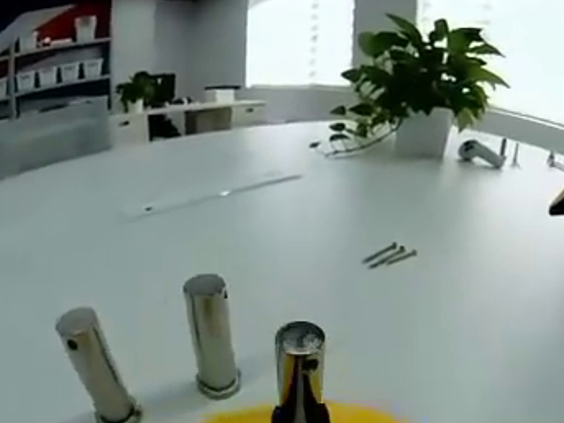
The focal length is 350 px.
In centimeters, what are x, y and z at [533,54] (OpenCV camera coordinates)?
(168.0, -113.9, 172.7)

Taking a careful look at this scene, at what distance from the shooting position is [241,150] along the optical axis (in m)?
0.81

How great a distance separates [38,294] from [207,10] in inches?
217.30

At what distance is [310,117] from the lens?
353.4 centimetres

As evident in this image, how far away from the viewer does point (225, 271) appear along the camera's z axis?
0.934ft

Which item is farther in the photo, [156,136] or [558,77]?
[156,136]

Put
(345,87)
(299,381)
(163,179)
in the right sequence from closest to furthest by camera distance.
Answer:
(299,381) → (163,179) → (345,87)

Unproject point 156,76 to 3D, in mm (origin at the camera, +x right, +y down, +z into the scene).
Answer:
(-1354, -1495, 3392)

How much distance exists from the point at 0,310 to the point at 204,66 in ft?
17.57

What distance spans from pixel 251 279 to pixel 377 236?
0.494ft

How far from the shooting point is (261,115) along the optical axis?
11.660 ft

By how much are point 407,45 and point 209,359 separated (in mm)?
841

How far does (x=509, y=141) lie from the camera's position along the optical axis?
149.8 cm

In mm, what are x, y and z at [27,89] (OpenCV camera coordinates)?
(-3535, -1822, 3650)

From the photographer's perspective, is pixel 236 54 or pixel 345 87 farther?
pixel 236 54

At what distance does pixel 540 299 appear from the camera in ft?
0.77

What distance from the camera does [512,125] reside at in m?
1.94

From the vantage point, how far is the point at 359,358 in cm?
18.9

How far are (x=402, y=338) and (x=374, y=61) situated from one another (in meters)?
0.81

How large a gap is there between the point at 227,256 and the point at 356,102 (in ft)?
9.89

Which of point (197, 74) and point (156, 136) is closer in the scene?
point (156, 136)

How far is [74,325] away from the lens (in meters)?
0.12

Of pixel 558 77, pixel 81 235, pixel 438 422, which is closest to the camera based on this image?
pixel 438 422
